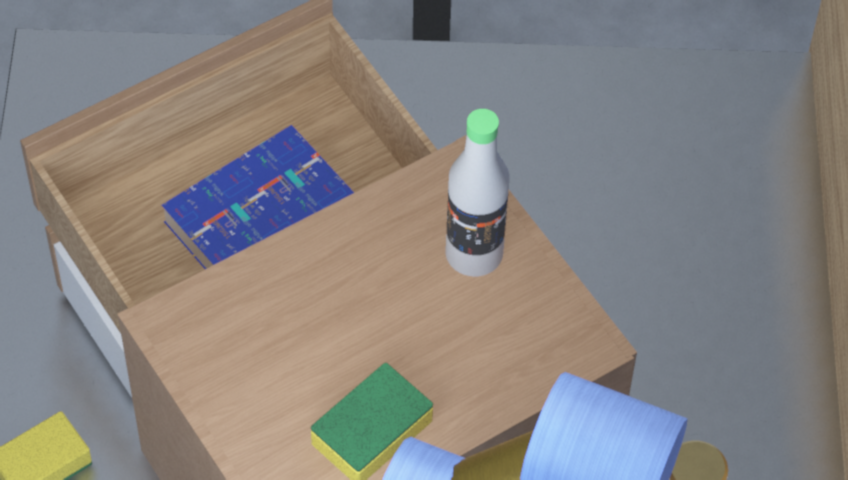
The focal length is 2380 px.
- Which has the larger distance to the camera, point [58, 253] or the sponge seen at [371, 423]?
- Point [58, 253].
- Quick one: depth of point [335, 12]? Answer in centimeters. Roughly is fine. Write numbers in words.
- Four hundred eight centimetres.
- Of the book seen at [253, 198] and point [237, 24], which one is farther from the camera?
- Point [237, 24].
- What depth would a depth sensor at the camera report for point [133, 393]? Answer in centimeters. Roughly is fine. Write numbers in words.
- Two hundred fifty-five centimetres.
